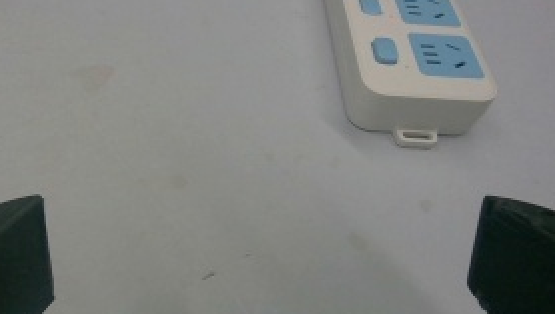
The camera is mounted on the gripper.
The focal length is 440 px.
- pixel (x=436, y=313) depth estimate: 18.8 centimeters
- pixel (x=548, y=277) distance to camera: 7.9 centimeters
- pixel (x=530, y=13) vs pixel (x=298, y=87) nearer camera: pixel (x=298, y=87)
